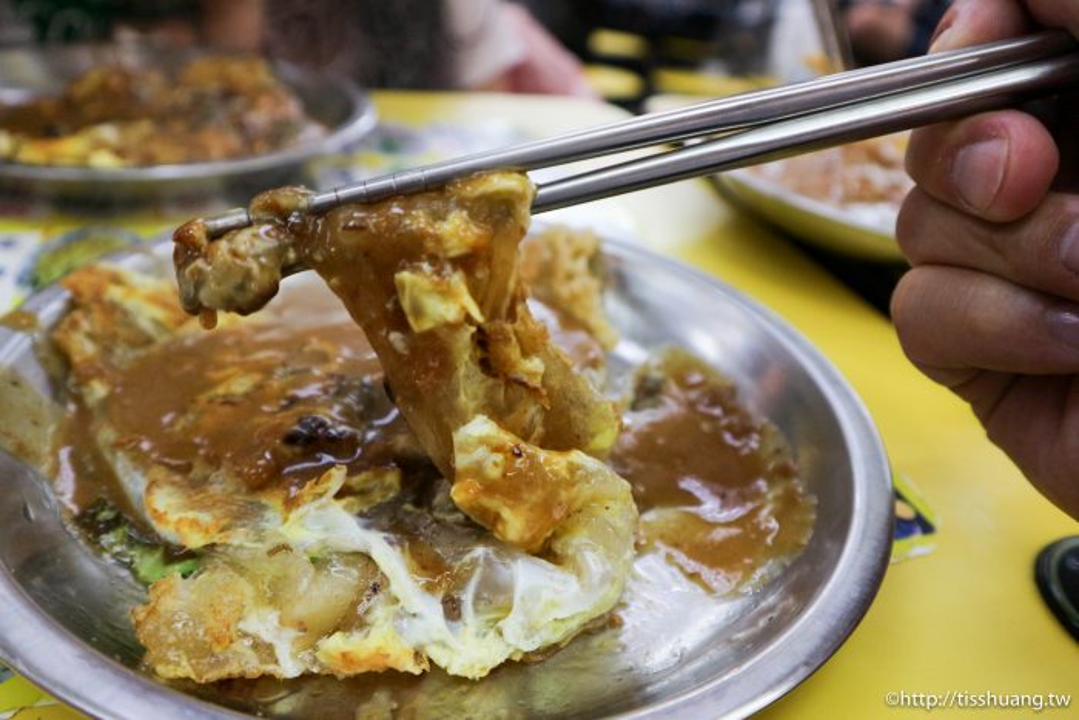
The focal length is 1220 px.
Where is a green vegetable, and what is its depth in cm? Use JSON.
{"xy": [133, 545], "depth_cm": 28.3}
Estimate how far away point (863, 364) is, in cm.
39.7
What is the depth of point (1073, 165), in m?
0.292
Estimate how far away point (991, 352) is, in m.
0.280
